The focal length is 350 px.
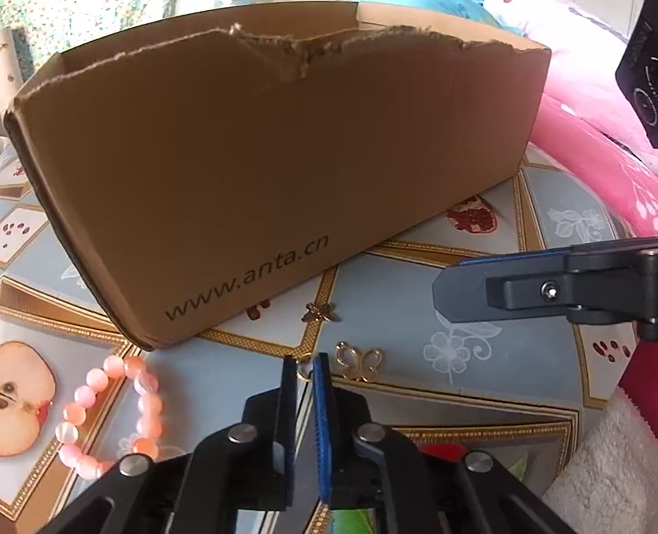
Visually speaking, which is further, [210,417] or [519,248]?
[519,248]

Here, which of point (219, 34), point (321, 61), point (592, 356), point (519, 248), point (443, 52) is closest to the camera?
point (219, 34)

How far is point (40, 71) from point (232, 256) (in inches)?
5.80

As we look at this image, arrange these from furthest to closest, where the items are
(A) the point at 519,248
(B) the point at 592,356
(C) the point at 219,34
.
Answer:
(A) the point at 519,248, (B) the point at 592,356, (C) the point at 219,34

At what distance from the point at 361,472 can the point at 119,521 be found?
2.17 inches

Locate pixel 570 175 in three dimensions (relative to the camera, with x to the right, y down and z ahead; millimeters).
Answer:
(230, -90, 263)

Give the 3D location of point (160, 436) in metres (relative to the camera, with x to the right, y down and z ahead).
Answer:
(-0.064, 0.065, 0.110)

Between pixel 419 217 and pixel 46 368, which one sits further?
pixel 419 217

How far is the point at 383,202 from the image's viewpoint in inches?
6.38

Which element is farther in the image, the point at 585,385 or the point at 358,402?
the point at 585,385

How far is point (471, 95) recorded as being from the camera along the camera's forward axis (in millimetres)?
147

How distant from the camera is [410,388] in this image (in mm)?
135

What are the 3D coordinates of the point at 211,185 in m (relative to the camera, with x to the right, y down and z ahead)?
(-0.035, -0.025, 0.099)

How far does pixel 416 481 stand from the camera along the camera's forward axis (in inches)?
2.43

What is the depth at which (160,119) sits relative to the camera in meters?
0.075

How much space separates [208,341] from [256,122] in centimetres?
9.5

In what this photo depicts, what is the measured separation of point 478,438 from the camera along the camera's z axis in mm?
120

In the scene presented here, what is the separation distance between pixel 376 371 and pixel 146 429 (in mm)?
95

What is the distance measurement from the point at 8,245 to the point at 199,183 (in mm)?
210

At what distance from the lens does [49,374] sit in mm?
119

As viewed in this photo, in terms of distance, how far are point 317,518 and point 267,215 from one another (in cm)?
10.9

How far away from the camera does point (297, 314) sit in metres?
0.157

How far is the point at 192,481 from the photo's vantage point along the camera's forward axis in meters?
0.058
